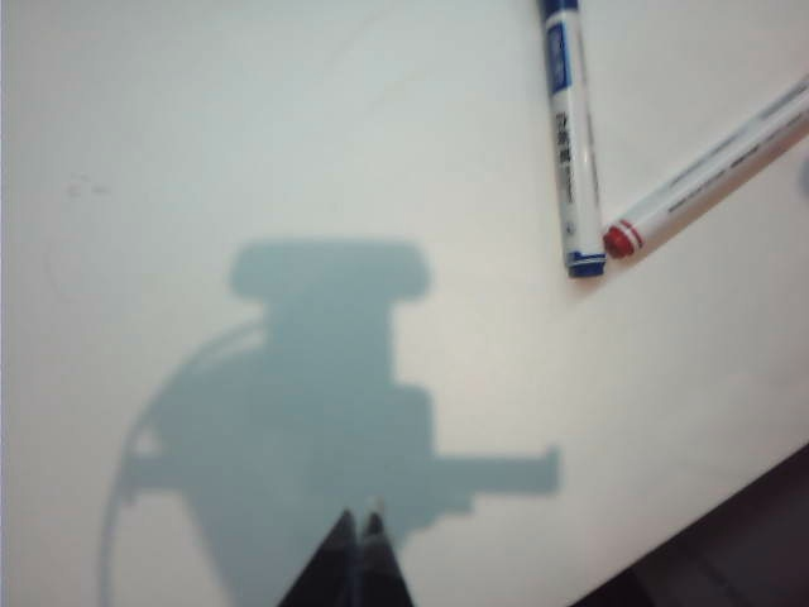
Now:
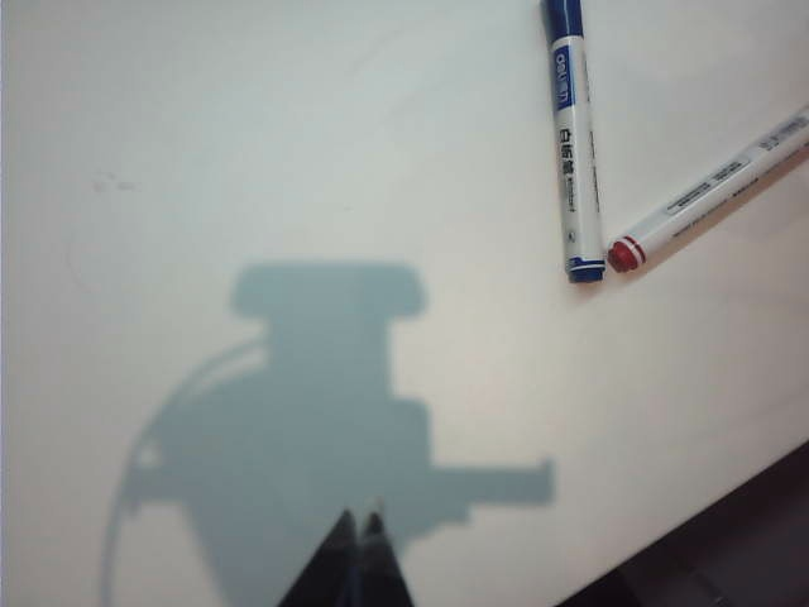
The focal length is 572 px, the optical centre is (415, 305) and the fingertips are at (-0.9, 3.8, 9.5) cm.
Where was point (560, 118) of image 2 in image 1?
[556, 102]
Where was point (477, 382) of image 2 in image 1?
[479, 372]
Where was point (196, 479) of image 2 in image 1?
[195, 468]
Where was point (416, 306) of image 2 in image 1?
[420, 287]
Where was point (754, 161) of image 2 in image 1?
[751, 131]
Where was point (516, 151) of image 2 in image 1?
[510, 139]
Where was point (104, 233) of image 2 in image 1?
[83, 233]
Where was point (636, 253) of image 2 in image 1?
[632, 238]
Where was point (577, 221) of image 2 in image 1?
[575, 213]
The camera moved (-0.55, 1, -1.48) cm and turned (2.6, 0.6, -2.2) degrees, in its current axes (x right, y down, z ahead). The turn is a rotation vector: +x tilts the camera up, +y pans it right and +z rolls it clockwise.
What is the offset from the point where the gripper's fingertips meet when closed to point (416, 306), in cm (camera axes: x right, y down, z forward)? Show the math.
In image 1: (420, 287)
Lens distortion: small
Without the rotation = (420, 287) rotated by (-2.6, -0.6, 2.2) degrees = (414, 313)
Shift in y = 313 − 306 = 7 px, too small to triangulate
Depth ≈ 27.4 cm
Right of the camera = (x − centre x) × depth ÷ focal length = (416 − 415) × 27.4 ÷ 572 = 0.0 cm
Down from the camera = (y − centre y) × depth ÷ focal length = (306 − 305) × 27.4 ÷ 572 = 0.0 cm
Offset = (right, down, depth) − fingertips = (0.0, 0.0, 27.4) − (-0.9, 3.8, 9.5) = (0.9, -3.8, 17.9) cm
Between the fingers? no
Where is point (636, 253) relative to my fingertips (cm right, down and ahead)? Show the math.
In image 1: (632, 238)
Lens distortion: small
Without the rotation = (632, 238) rotated by (-2.6, -0.6, 2.2) degrees = (626, 273)
Shift in y = 273 − 253 = 20 px
Pixels from centre = 273 − 305 = -32 px
Depth = (focal length × move down − pixels from centre × move ahead) ÷ shift = (572 × 1 − (-32) × (-1.48)) ÷ 20 = (572 − 47.36) ÷ 20 = 524.64 ÷ 20 = 26.2 cm
Right of the camera = (x − centre x) × depth ÷ focal length = (636 − 415) × 26.2 ÷ 572 = 10.1 cm
Down from the camera = (y − centre y) × depth ÷ focal length = (253 − 305) × 26.2 ÷ 572 = -2.4 cm
Offset = (right, down, depth) − fingertips = (10.1, -2.4, 26.2) − (-0.9, 3.8, 9.5) = (11.0, -6.2, 16.7) cm
Between the fingers? no
